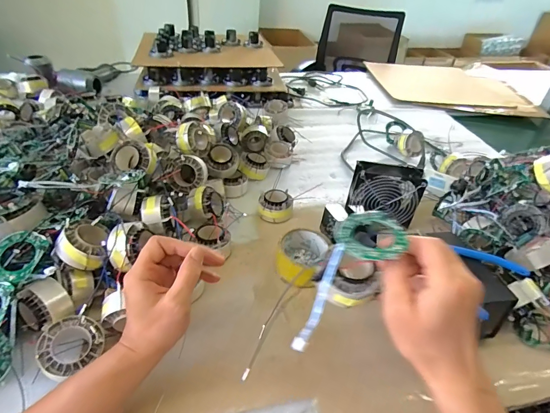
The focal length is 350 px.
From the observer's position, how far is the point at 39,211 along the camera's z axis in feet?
1.577

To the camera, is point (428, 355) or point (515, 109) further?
point (515, 109)

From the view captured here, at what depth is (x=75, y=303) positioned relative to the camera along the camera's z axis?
0.443 meters

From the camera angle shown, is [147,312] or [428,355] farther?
[147,312]

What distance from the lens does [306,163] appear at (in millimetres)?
856

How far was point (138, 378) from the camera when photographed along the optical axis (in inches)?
13.79

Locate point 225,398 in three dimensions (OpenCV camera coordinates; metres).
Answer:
(-0.060, 0.229, 0.418)

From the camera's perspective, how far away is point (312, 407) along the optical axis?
0.408m

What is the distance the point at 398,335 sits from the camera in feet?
0.989

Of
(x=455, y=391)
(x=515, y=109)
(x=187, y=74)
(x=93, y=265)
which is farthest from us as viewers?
(x=515, y=109)

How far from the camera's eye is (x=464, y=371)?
0.287 m

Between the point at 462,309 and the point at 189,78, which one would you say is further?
the point at 189,78

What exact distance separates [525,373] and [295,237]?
36.7 centimetres

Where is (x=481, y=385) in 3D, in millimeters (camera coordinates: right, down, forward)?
(167, 145, 283)

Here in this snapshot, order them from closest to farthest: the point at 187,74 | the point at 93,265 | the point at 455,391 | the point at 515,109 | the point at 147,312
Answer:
the point at 455,391 < the point at 147,312 < the point at 93,265 < the point at 187,74 < the point at 515,109

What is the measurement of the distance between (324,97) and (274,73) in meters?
0.188

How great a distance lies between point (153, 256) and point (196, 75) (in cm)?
88.9

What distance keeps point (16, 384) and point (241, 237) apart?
1.190ft

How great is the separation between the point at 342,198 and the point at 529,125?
3.297ft

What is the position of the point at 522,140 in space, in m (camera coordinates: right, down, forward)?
(0.938, -0.250, 1.325)

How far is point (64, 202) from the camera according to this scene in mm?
530

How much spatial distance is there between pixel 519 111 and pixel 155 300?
1.376 meters

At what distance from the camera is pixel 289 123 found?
102.1 cm
